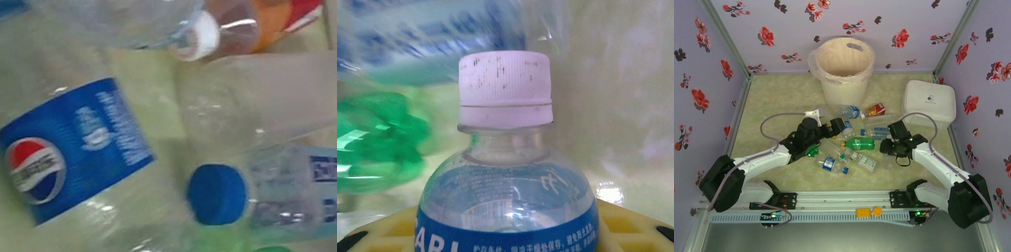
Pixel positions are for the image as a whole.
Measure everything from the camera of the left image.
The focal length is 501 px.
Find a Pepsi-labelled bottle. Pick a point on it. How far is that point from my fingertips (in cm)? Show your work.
Where the fingertips would meet: pixel (234, 212), depth: about 9.5 cm
Pepsi-labelled bottle: pixel (76, 152), depth: about 19.4 cm
Forward = object depth - fingertip depth = 19.4 - 9.5 = 9.9 cm
Right of the fingertips: about -6.0 cm
Down from the fingertips: about 0.8 cm
Straight-line distance = sqrt(forward^2 + right^2 + down^2) = sqrt(9.9^2 + (-6.0)^2 + 0.8^2) = 11.6 cm
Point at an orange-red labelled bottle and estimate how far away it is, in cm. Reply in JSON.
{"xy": [261, 5], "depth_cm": 32.0}
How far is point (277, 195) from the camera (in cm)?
27.8
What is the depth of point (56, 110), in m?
0.20
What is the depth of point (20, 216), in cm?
22.2
